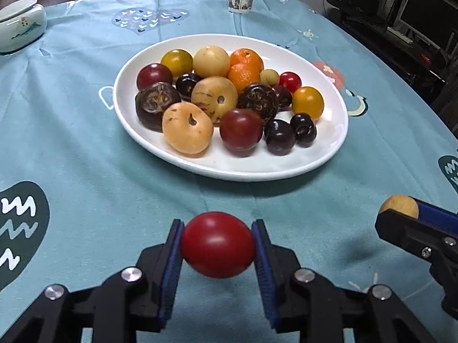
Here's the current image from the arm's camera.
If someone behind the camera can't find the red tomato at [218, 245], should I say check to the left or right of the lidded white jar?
right
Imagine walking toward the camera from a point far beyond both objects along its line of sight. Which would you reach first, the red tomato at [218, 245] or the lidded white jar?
the lidded white jar
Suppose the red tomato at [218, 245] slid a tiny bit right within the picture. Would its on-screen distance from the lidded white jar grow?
yes
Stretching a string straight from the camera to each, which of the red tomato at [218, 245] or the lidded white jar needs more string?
the lidded white jar
